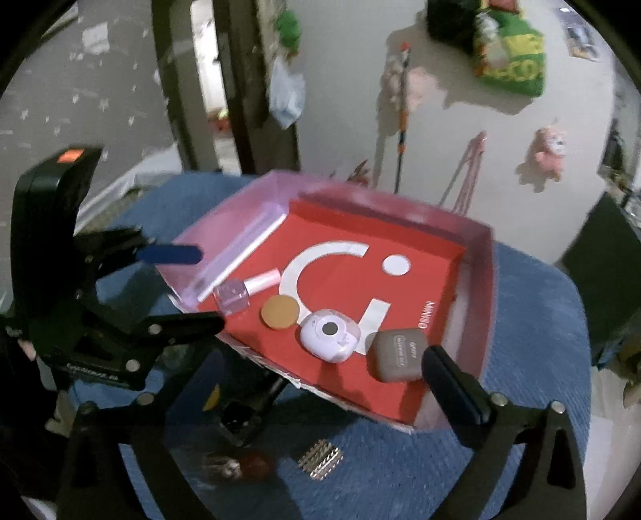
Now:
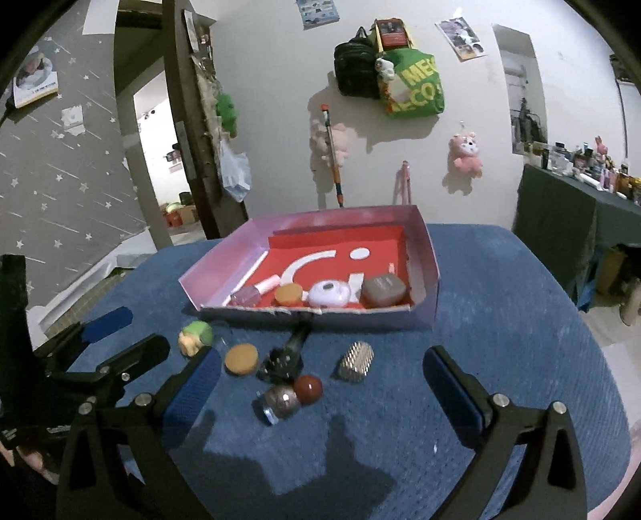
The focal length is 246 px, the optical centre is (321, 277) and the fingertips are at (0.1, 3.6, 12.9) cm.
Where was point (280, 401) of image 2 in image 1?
[221, 474]
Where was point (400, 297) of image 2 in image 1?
[416, 378]
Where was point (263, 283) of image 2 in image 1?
[256, 280]
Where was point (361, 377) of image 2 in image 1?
[320, 475]
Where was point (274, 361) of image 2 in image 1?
[230, 421]
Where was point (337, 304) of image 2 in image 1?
[333, 358]
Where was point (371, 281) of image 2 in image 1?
[390, 337]
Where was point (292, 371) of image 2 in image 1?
[247, 437]
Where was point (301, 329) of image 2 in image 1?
[275, 382]
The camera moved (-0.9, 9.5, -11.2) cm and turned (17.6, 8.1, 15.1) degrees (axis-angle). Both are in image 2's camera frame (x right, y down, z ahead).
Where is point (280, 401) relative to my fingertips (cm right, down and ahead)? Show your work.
In image 1: (221, 474)
Lens distortion: too large to triangulate
Depth ≈ 17.9 cm
Right of the camera ≈ -3.3 cm
Down from the camera ≈ 10.0 cm
Offset = (right, down, depth) − fingertips = (-3.3, 10.0, 17.9) − (0.1, 3.6, 12.9) = (-3.4, 6.4, 5.0) cm
Would the fingertips close on that exact spot? no
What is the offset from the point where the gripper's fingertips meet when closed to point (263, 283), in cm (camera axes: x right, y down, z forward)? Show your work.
In image 1: (256, 280)
Lens distortion: small
With the camera's turn undone = (256, 280) rotated by (-17.6, -8.1, -15.1) degrees = (226, 384)
Shift in y = 384 − 283 = 101 px
Pixels from centre = 384 − 277 = 107 px
Depth = (focal length × move down − pixels from centre × move ahead) / shift = (246 × 9.5 − 107 × (-11.2)) / 101 = (2337 − (-1198.4)) / 101 = 3535.4 / 101 = 35.0 cm
Right of the camera ≈ -8.4 cm
Down from the camera ≈ 0.9 cm
Offset = (right, down, depth) − fingertips = (-8.4, 0.9, 35.0) − (0.1, 3.6, 12.9) = (-8.5, -2.7, 22.1) cm
Would the fingertips close on that exact spot? no
